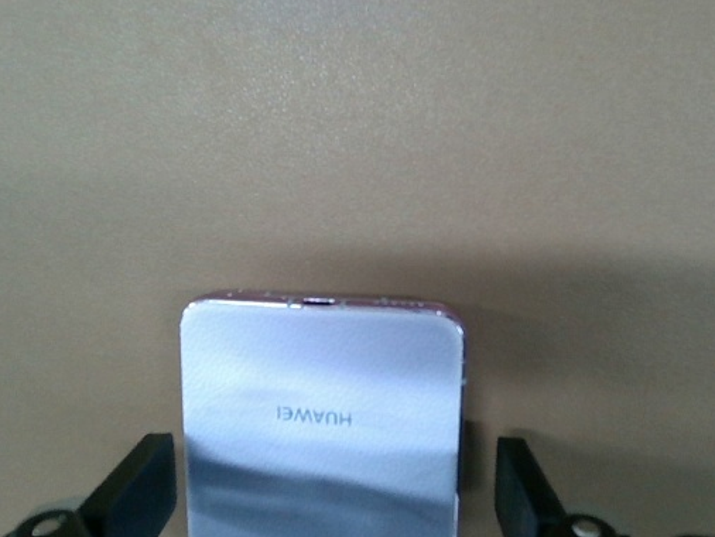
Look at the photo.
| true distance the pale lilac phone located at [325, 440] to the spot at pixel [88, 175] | 10.0 centimeters |
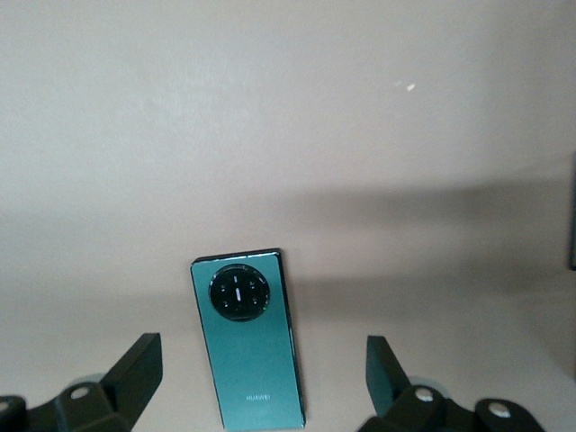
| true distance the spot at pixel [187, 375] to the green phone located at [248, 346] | 6.7 centimeters |
